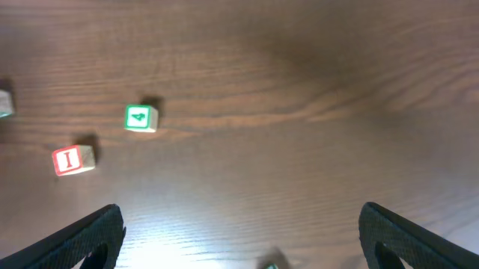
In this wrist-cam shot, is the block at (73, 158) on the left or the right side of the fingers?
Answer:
left
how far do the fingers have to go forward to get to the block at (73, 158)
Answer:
175 millimetres
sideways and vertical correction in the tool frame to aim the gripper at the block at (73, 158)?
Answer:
left 196 millimetres / down 74 millimetres
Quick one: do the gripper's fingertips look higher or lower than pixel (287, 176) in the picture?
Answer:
lower
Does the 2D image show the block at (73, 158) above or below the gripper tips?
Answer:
above
